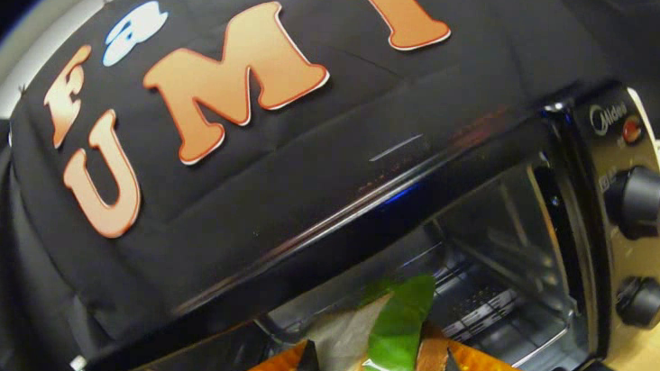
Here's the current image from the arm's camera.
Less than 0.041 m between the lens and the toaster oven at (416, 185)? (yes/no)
no
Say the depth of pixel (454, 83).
0.516 m
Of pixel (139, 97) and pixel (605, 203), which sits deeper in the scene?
pixel (139, 97)
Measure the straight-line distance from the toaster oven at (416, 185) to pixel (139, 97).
0.698 m
